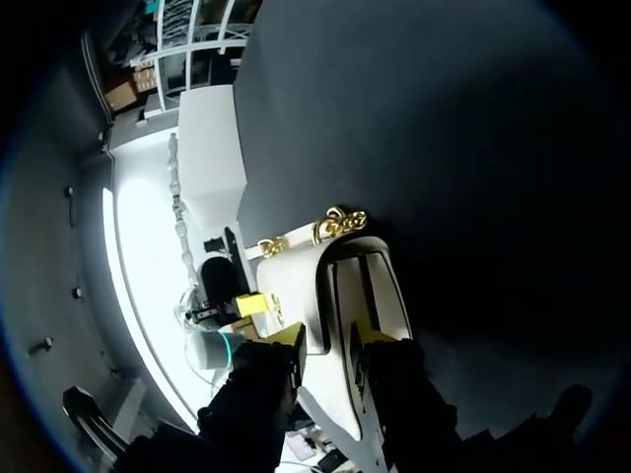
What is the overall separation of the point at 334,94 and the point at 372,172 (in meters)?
0.07

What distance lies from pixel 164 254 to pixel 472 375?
3140 millimetres

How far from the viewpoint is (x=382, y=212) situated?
0.12 m

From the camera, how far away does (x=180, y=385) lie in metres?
1.87

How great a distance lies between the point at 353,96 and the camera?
0.350 feet

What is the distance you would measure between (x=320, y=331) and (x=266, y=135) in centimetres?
25.3

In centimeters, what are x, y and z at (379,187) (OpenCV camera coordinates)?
(3.0, -3.2, 11.4)

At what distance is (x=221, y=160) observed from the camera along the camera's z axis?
37.5 centimetres

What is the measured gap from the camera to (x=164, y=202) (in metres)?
2.23

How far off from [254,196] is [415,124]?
341 mm

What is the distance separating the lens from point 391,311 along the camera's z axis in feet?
0.39

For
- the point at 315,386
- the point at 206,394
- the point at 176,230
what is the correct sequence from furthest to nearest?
the point at 206,394 > the point at 176,230 > the point at 315,386

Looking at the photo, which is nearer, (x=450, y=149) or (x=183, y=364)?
(x=450, y=149)

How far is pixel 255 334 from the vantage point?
2437mm

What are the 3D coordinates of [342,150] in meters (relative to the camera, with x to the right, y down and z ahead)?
(0.011, -0.064, 0.132)

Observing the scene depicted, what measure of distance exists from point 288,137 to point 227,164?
0.843ft

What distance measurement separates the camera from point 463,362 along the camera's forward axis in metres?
0.08

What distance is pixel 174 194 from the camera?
163.3 centimetres

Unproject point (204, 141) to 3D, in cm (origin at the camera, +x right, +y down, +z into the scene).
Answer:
(-26.4, -22.3, 35.6)

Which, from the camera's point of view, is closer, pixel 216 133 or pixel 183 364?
pixel 216 133

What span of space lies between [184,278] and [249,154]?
9.007 feet

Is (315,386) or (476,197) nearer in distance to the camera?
(476,197)

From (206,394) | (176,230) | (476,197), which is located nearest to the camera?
(476,197)
